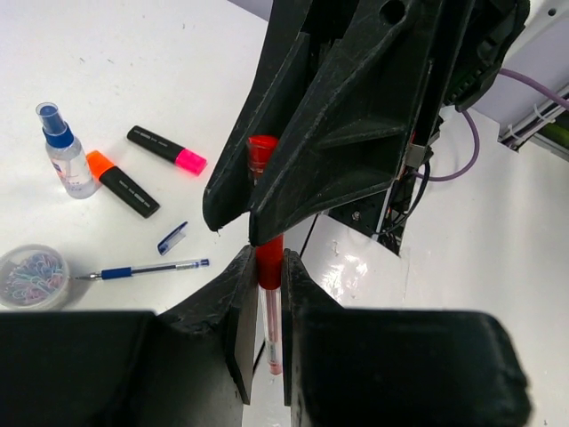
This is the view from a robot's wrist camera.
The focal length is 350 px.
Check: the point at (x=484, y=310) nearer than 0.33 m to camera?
no
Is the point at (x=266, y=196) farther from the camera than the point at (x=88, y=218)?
no
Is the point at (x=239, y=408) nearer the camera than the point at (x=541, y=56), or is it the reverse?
It looks like the point at (x=239, y=408) is nearer.
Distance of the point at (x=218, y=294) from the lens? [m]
Somewhere near 0.091 m.
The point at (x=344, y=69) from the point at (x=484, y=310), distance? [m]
I get 0.494 m.
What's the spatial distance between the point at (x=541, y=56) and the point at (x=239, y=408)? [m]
About 0.720 m apart.
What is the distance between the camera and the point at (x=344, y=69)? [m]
Depth: 0.103 m.
